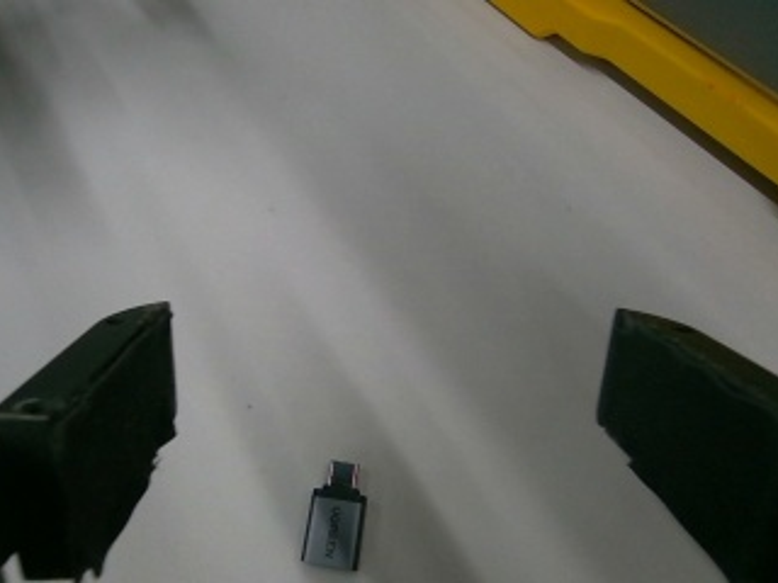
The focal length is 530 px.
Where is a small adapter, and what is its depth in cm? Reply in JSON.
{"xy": [336, 530], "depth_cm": 13.5}
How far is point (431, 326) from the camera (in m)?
0.167
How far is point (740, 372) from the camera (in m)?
0.070
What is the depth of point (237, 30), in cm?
24.7
